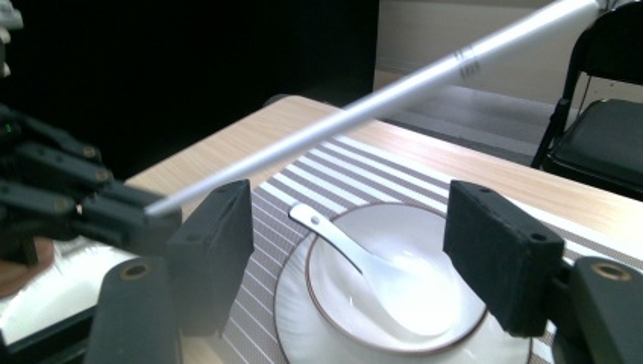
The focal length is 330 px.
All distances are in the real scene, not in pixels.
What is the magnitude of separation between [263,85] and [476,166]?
118.5cm

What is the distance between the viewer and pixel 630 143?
749mm

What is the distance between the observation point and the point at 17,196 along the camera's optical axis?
13.7 cm

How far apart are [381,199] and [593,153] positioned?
0.664 metres

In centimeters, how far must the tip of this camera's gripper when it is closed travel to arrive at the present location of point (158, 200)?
9.8

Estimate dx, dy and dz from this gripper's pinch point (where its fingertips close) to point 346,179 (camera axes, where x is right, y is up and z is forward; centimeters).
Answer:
(2.3, 0.8, 28.9)

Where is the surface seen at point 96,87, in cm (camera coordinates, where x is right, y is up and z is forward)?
(-68.4, 28.5, 99.7)

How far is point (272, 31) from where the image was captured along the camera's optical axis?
133.3 cm

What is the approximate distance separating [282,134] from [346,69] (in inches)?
40.42

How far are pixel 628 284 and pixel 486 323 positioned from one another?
20.9 centimetres

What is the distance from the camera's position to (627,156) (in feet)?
2.345

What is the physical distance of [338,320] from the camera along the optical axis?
215 millimetres

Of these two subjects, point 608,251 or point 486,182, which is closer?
point 608,251

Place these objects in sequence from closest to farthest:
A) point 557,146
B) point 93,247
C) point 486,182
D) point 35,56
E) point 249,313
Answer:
point 249,313
point 93,247
point 486,182
point 557,146
point 35,56

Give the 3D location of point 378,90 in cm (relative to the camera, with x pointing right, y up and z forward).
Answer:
(35.5, 55.7, 202.6)

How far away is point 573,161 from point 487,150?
772 mm

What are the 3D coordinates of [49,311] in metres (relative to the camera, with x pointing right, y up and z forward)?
(-0.240, -0.116, 0.289)

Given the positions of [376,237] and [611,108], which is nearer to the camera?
[376,237]

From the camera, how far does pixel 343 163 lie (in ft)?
1.410

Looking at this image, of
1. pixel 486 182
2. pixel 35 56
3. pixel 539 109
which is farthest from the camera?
pixel 539 109

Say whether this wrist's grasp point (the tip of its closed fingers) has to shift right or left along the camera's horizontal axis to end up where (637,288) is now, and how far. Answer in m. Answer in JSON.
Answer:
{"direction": "right", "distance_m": 0.044}

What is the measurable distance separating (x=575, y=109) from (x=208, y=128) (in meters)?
1.383

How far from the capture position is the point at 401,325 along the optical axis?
0.220m

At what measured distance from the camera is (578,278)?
58 mm

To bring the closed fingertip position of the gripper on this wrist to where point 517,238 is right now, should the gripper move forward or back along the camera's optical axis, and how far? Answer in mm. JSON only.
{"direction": "back", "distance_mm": 46}

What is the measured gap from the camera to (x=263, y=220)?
36.3 cm

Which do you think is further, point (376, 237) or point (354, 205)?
point (354, 205)
